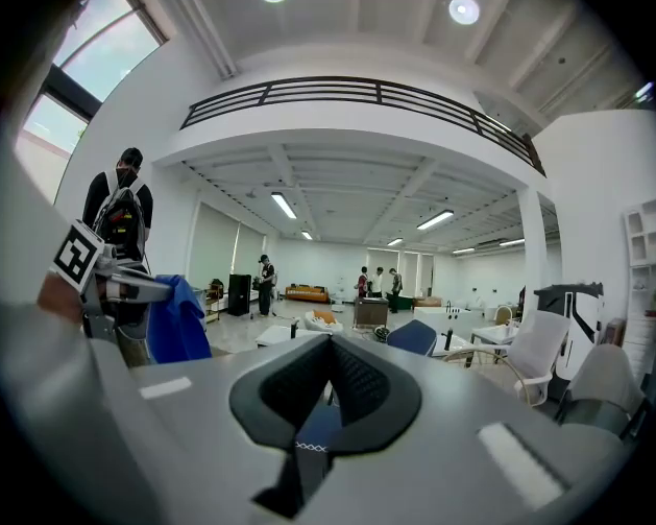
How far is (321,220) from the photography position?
15.205 feet

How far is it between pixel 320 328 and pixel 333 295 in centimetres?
218.9

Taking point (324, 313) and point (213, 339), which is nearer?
point (213, 339)

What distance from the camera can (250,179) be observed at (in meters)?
2.545

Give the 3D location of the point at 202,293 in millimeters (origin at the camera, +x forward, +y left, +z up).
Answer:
(2397, 2244, -567)

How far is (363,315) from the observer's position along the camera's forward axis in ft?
12.314

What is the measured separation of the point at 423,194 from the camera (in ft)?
8.210

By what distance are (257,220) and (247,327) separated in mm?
3266

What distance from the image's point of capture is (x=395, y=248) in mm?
5226

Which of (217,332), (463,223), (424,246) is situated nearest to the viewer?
(217,332)

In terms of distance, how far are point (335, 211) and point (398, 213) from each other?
1.554 metres

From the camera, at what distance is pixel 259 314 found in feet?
12.894

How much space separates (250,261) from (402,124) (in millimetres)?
5326

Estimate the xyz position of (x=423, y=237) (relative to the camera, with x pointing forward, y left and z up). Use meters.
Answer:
(4.713, -3.169, 0.823)

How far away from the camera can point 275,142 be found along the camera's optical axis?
138.4 centimetres

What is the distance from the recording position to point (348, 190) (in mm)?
2571

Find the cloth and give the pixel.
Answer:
(179,319)

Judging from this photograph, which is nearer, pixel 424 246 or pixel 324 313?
pixel 324 313
